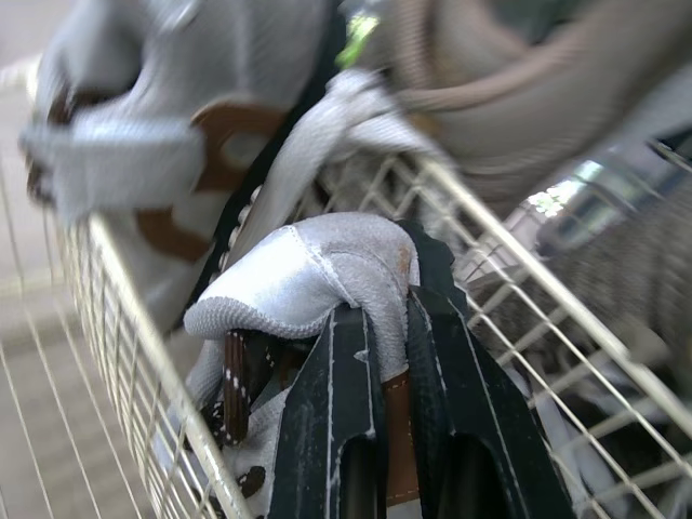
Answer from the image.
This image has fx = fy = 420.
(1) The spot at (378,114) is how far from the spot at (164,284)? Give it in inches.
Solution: approximately 3 in
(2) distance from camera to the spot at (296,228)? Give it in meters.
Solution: approximately 0.09 m
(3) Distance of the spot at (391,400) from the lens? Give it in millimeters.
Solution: approximately 85 mm
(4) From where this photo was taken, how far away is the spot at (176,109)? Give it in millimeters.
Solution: approximately 96 mm
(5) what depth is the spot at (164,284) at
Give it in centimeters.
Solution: approximately 13 cm
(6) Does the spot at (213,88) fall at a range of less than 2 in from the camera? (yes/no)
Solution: no
